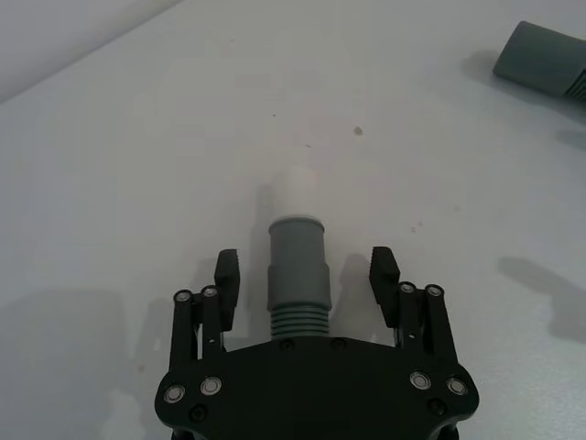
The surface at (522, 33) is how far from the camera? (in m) 0.211 m
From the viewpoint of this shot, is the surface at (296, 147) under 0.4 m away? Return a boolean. true
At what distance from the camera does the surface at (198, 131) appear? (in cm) 22.7 cm
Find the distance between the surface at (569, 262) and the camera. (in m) 0.175 m
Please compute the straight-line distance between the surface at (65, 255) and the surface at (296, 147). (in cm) 14.1 cm
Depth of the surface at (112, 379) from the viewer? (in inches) 6.4 in
